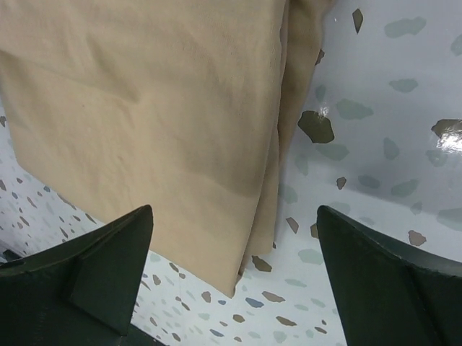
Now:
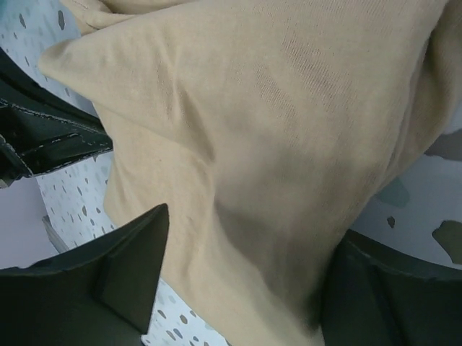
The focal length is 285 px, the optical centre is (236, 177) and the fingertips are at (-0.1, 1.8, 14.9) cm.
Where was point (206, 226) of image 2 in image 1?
[134, 163]
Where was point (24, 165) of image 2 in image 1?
out of view
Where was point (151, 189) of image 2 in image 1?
[77, 134]
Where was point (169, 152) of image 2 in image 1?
[92, 97]
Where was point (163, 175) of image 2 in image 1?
[88, 120]
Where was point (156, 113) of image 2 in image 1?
[73, 63]
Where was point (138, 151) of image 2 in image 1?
[58, 100]
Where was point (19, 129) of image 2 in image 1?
out of view
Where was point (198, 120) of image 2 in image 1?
[118, 68]
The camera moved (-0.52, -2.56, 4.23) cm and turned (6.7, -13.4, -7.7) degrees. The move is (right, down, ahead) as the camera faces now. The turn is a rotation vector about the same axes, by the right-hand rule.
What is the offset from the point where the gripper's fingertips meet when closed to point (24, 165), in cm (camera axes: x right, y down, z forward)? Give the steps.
In image 1: out of view, so can't triangulate
Depth by eye: about 23.3 cm
Right of the camera: about -17.6 cm
Down from the camera: about -1.0 cm
Offset = (right, down, depth) - fingertips = (-17.6, -1.0, 23.3) - (-0.1, 1.8, 14.9) = (-17.5, -2.8, 8.4) cm
Is that point where the fingertips would close? no
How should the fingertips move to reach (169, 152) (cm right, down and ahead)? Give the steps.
In image 1: (92, 97)
Lens distortion: small
Corrected for the turn = (92, 97) rotated by (-6.7, 13.4, 7.7) degrees = (179, 124)
Parallax in y = 124 - 152 = -28 px
Pixels from centre = 124 - 177 = -53 px
Depth = (focal length * move down - pixels from centre * move ahead) / parallax = (285 * (-2.56) - (-53) * 4.23) / (-28) = (-729.6 - (-224.19)) / (-28) = -505.41 / (-28) = 18.1 cm
Right of the camera = (x - centre x) * depth / focal length = (169 - 236) * 18.1 / 285 = -4.3 cm
Down from the camera = (y - centre y) * depth / focal length = (152 - 177) * 18.1 / 285 = -1.6 cm
Offset = (right, down, depth) - fingertips = (-4.3, -1.6, 18.1) - (-0.1, 1.8, 14.9) = (-4.2, -3.4, 3.2) cm
Is that point where the fingertips would close? no
